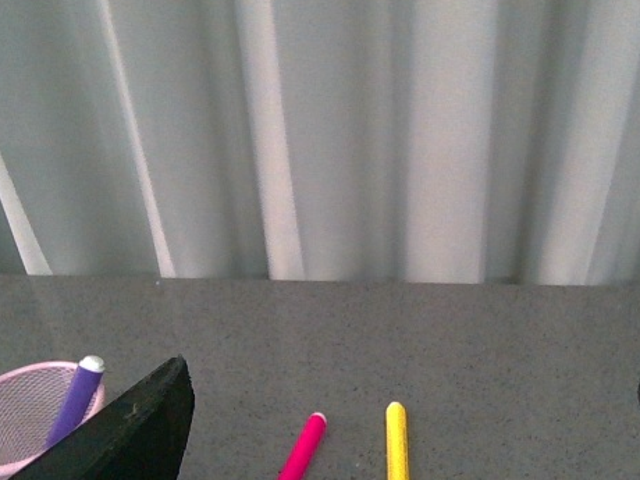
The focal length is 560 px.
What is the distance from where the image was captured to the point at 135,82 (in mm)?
550

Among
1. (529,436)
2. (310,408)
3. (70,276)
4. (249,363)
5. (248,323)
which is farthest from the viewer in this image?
(70,276)

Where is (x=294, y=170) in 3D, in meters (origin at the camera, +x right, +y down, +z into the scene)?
(-0.026, -0.071, 0.577)

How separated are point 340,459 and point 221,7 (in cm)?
42.8

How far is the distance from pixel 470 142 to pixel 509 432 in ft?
0.921

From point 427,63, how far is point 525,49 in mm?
98

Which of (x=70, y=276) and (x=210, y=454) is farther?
(x=70, y=276)

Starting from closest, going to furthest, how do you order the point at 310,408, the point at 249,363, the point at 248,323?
the point at 310,408 → the point at 249,363 → the point at 248,323

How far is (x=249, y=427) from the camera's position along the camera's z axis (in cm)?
45.3

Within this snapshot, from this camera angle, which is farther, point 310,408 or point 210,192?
point 210,192

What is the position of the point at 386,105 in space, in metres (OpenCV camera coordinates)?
(0.068, -0.138, 0.569)

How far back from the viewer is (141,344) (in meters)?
0.565

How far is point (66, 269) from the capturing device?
27.35 inches

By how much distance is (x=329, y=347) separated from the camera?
543 millimetres

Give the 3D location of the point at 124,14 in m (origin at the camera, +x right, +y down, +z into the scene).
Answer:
(-0.176, -0.204, 0.519)

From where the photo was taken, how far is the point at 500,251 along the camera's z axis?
0.630m

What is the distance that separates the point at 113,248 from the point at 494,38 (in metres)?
0.500

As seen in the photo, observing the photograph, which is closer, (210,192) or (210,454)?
(210,454)

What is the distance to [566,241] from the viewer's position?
1.940 ft

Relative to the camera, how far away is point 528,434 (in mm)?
425

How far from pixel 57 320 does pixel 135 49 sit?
0.296 metres

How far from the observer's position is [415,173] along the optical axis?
581mm

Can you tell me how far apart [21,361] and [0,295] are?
0.148m
